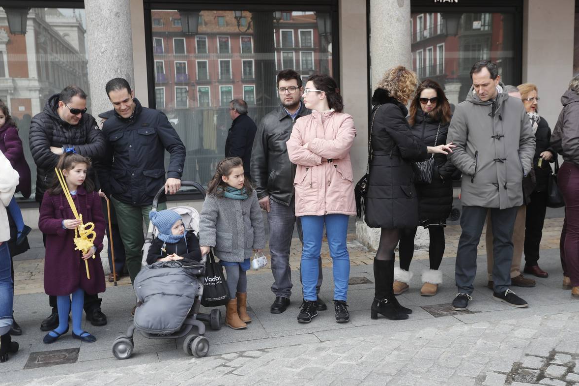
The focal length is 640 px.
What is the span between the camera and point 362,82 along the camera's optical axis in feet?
34.2

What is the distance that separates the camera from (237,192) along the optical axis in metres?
5.00

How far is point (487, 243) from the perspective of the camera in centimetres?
607

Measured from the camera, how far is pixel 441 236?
18.7ft

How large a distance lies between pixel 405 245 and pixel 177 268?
2171 mm

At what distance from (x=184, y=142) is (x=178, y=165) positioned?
5011mm

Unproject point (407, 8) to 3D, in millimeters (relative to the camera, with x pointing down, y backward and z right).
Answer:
(-2266, -7822, 1454)

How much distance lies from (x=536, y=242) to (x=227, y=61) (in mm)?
6043

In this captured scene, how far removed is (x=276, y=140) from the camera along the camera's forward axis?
17.6 ft

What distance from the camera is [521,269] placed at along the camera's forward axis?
6.66 meters

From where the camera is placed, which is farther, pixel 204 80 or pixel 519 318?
pixel 204 80

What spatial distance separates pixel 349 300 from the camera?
5.75 metres

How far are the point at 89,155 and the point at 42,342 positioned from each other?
1.53 m

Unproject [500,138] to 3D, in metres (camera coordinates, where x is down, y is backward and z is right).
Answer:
(-0.44, -5.18, 1.73)

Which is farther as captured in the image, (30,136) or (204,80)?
(204,80)

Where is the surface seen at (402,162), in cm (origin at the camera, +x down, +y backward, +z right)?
(-24, -494, 88)

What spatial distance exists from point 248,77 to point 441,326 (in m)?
6.66

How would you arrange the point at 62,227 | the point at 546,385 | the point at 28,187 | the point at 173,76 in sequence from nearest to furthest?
the point at 546,385
the point at 62,227
the point at 28,187
the point at 173,76

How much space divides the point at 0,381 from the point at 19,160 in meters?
2.07

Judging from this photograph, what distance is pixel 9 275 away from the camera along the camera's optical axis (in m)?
4.74

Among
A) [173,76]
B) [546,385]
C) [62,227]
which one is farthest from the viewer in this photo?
[173,76]

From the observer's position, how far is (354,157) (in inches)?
405

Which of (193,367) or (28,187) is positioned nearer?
(193,367)
